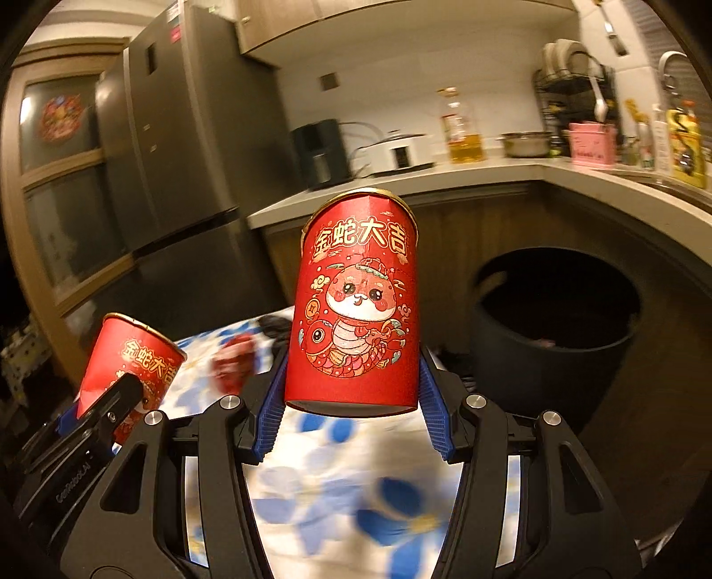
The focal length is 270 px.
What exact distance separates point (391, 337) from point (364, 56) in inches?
57.22

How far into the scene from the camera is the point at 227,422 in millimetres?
64

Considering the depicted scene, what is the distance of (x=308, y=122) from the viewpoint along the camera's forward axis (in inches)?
47.46

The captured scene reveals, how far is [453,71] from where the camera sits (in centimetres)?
93.7

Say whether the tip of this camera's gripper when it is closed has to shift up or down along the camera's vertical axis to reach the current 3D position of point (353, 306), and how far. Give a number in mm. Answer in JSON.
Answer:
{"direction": "up", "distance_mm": 29}

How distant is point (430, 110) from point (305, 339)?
4.409 feet

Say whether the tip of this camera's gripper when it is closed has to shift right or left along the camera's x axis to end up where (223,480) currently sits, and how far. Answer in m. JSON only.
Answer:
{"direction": "left", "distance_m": 0.030}

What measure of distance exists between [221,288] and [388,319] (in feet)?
3.164

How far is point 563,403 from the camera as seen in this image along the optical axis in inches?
7.24

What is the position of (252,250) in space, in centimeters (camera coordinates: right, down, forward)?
(-35.0, -11.7, 90.2)

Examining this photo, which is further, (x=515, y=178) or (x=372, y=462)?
(x=515, y=178)

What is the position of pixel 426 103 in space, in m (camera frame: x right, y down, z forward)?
(0.355, -0.858, 1.050)

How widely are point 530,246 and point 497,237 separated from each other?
0.418 feet

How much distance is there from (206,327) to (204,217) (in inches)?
19.48

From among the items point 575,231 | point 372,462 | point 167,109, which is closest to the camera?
point 372,462

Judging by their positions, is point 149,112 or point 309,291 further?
point 149,112

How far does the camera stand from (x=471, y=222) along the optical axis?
76.3cm

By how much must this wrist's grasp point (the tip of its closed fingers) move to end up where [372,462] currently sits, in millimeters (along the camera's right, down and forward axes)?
(16, 120, 70)

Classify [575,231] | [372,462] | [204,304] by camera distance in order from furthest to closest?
1. [204,304]
2. [575,231]
3. [372,462]

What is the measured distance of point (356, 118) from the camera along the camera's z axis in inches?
45.43

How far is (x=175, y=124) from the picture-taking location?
2.132 ft

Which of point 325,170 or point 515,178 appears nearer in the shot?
point 515,178

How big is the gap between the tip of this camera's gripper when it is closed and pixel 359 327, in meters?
0.048

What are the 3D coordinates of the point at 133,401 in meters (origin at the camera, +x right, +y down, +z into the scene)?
(-0.128, 0.069, 0.108)

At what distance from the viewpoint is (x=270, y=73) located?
3.394ft

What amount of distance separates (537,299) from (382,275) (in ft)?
1.249

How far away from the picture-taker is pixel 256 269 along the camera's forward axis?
0.914m
